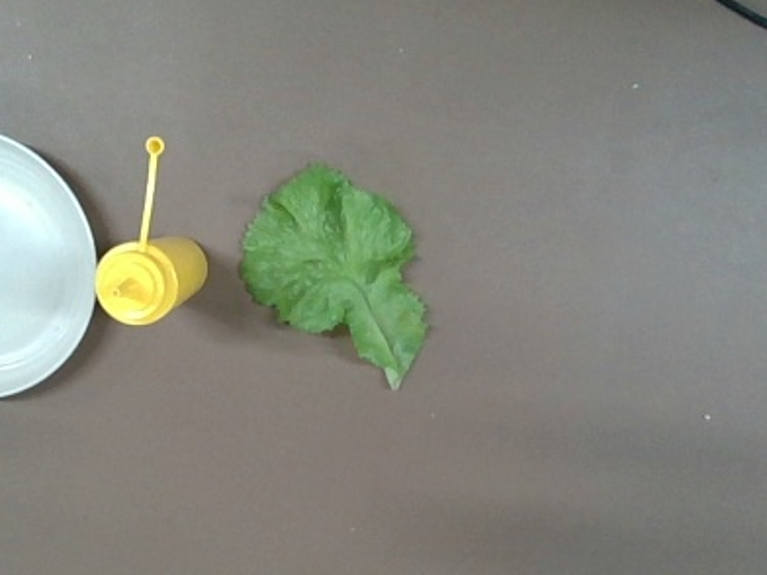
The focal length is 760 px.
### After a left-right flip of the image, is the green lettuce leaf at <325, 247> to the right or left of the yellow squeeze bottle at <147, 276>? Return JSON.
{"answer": "left"}

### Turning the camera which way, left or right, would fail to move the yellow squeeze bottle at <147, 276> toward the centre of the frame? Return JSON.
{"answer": "right"}

